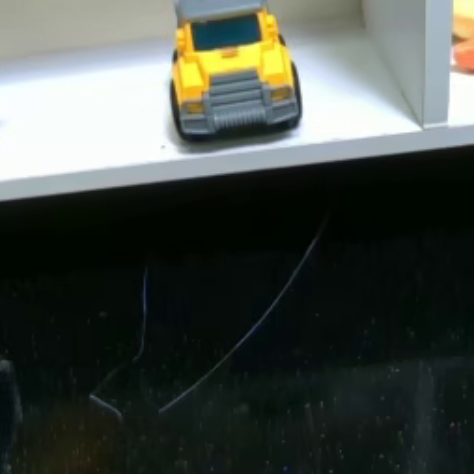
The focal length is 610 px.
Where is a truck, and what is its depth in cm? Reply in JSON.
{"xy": [234, 86], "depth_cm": 27.7}
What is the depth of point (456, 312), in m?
0.328
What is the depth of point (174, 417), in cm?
29.0
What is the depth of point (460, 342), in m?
0.310
